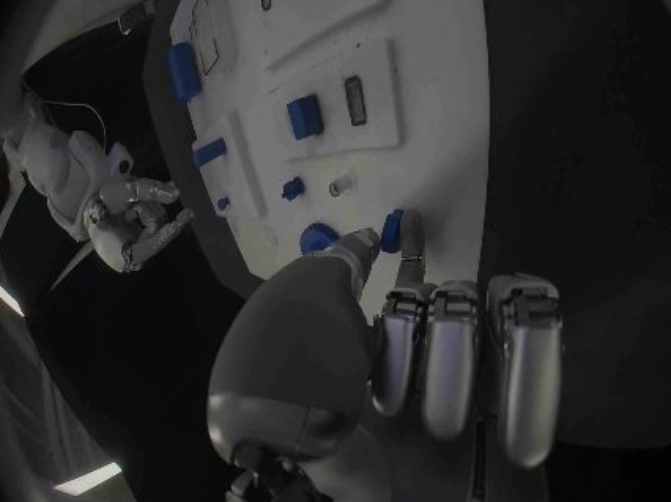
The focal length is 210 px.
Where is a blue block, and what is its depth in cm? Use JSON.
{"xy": [304, 112], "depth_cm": 12.2}
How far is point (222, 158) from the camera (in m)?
0.217
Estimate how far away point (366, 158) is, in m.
0.143
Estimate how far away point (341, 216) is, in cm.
18.2
